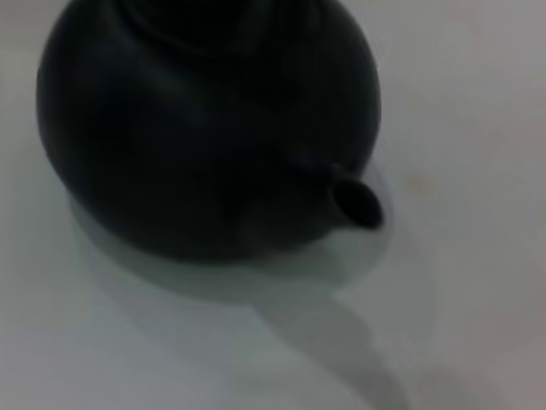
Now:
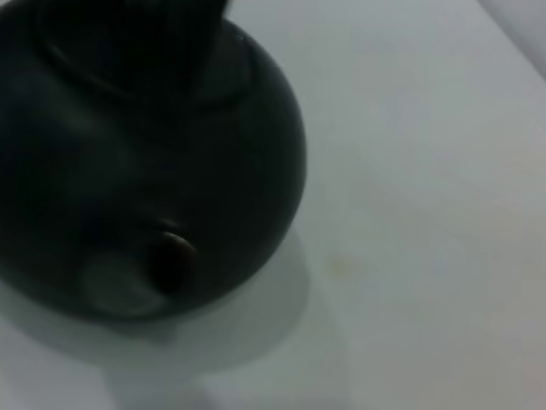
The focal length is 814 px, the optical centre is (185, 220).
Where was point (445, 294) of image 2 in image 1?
[525, 200]
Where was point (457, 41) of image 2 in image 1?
out of view
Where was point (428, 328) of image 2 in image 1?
[508, 231]
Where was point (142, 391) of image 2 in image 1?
[241, 299]
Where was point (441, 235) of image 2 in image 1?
[520, 145]
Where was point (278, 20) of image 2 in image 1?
out of view
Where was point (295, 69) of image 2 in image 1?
[369, 0]
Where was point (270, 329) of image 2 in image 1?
[355, 240]
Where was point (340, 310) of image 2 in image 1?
[422, 220]
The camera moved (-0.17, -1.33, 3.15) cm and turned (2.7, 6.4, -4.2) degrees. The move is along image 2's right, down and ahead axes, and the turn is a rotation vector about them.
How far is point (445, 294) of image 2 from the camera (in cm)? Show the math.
Match in image 1: (525, 200)
Lens distortion: small
With the camera's turn undone = (525, 200) rotated by (-2.7, -6.4, 4.2) degrees = (422, 259)
Parallax in y = 259 − 294 = -35 px
Pixels from centre = 259 − 220 = 39 px
Depth = (focal length × move down − pixels from centre × move ahead) / parallax = (814 × (-1.33) − 39 × 3.15) / (-35) = (-1082.62 − 122.85) / (-35) = -1205.47 / (-35) = 34.4 cm
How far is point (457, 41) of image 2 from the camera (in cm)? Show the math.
Match in image 1: out of view, so can't triangulate
Depth ≈ 52.3 cm
